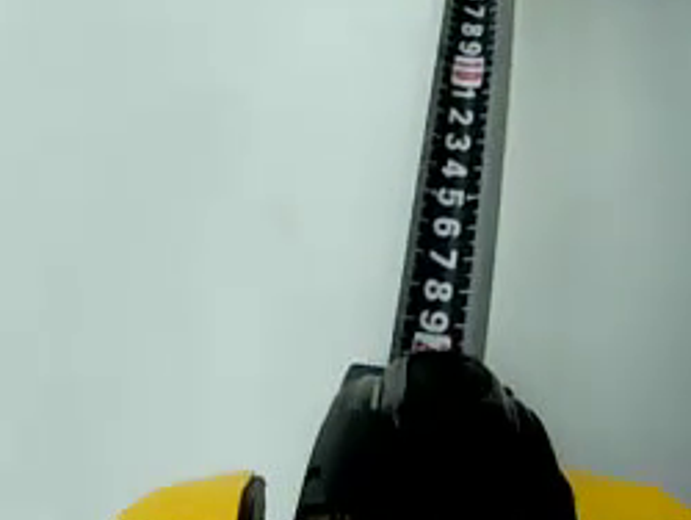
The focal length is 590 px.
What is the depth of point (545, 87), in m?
0.22
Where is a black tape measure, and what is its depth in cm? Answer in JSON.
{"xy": [446, 294], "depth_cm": 18.0}
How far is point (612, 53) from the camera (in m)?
0.23
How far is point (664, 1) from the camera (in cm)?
24.8
